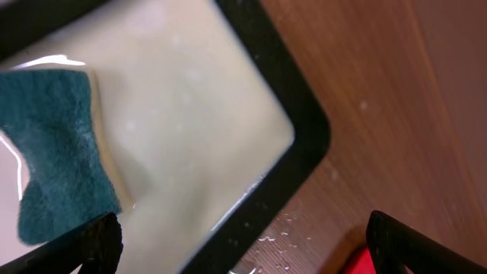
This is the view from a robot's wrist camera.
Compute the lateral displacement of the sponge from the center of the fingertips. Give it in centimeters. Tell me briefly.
It comes to 10.0 cm left.
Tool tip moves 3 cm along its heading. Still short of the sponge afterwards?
yes
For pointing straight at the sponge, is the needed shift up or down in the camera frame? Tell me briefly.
Nudge it up.
